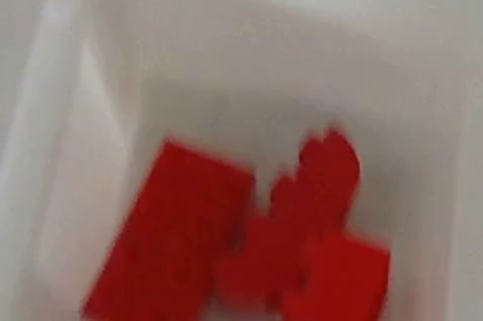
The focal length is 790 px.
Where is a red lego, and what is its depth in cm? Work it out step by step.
Pixel: (150, 295)
Edges: (123, 226), (214, 265)
Apparent span = sqrt((214 - 123)**2 + (265 - 226)**2) = 99 px
True span ~ 3.1 cm
Distance from the camera = focal length * true span / apparent span = 790 * 3.1 / 99 = 24.7 cm
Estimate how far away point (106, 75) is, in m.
0.227
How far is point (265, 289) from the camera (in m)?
0.229
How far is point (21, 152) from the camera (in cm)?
19.1
